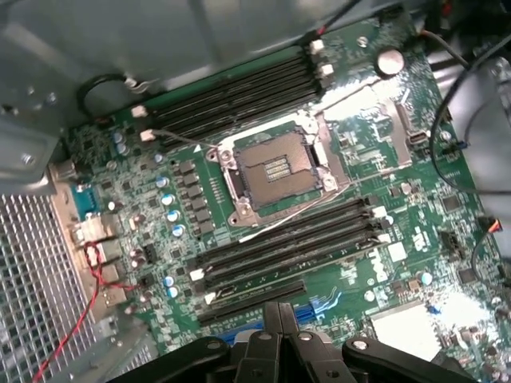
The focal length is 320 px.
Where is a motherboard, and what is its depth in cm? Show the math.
Position in the image: (275, 179)
Endpoints: (129, 314), (457, 191)
Apparent size = √((457 − 129)² + (314 − 191)²) = 350 px
Real size ≈ 28.2 cm
Distance = focal length × real size ÷ apparent size = 320 × 28.2 ÷ 350 = 25.8 cm
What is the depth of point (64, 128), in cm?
26.3
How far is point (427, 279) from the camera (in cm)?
24.1
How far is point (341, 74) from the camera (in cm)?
25.6
